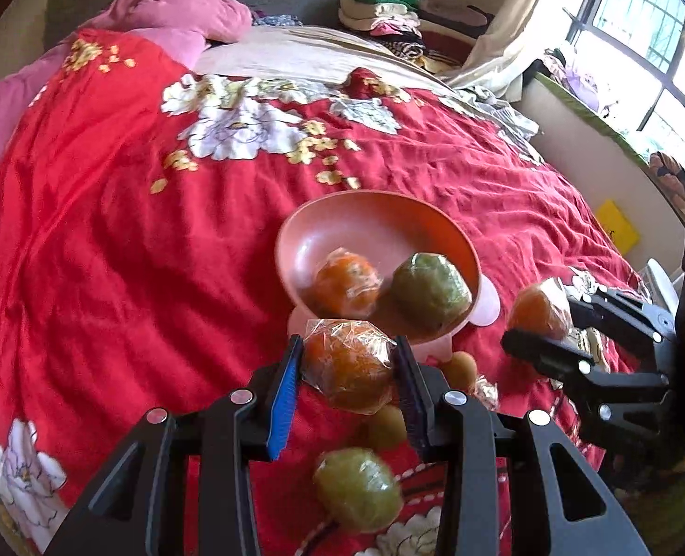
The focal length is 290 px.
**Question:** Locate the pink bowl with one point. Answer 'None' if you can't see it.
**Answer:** [300, 229]

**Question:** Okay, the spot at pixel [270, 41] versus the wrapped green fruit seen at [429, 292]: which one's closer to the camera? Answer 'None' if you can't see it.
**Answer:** the wrapped green fruit seen at [429, 292]

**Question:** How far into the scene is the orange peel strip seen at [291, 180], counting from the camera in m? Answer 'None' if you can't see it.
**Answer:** None

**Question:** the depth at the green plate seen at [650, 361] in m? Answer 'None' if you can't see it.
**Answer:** None

